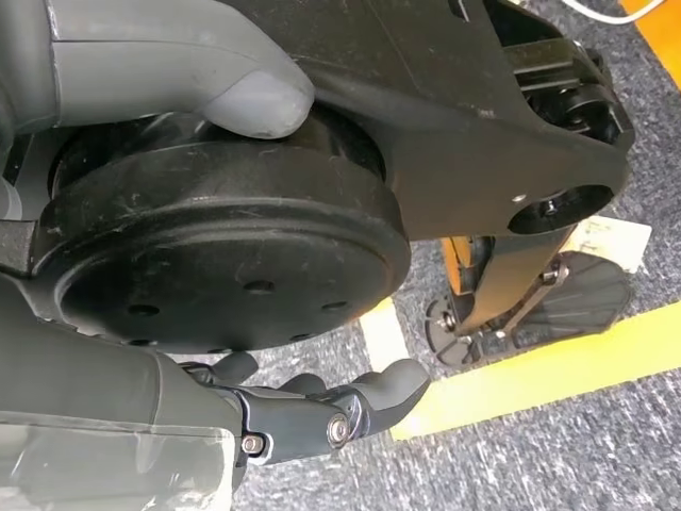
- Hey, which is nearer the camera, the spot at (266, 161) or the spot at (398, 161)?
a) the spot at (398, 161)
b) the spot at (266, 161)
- b
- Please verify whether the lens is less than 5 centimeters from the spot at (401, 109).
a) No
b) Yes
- a
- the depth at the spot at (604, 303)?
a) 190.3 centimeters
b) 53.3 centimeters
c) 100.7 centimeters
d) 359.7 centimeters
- b
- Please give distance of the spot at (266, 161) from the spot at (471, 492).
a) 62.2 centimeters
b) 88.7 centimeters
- a
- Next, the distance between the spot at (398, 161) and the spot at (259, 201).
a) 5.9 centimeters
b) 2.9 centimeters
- a
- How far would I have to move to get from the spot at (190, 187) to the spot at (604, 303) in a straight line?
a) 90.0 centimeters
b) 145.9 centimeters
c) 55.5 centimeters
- c
